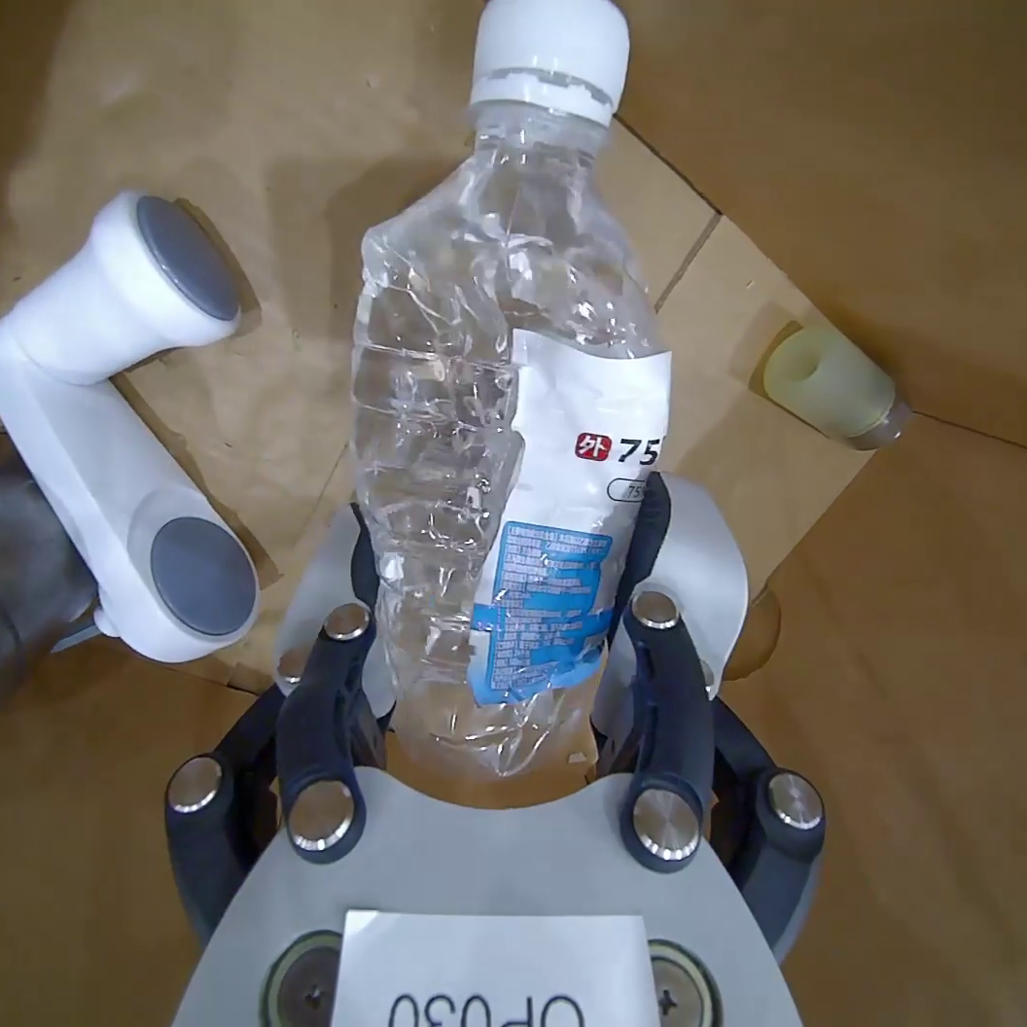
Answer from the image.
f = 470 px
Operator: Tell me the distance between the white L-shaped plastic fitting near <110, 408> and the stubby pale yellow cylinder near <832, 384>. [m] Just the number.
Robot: 0.199
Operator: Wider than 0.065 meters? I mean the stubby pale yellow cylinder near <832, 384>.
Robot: No.
